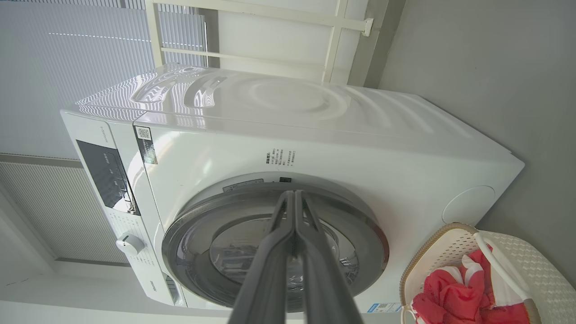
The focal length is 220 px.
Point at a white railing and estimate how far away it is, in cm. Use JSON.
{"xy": [336, 21], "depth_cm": 102.6}
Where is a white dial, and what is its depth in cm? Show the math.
Pixel: (128, 243)
Edge pixels: (121, 235), (138, 253)
Size in pixels = √((138 - 121)² + (253 - 235)²) = 25 px
Actual size ≈ 6.0 cm
Distance from the camera = focal length · actual size / size in pixels = 220 · 6.0 / 25 = 52.8 cm
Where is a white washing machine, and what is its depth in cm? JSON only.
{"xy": [199, 138], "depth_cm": 36.6}
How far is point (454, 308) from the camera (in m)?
0.393
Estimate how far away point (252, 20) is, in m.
1.088
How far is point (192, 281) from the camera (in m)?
0.504
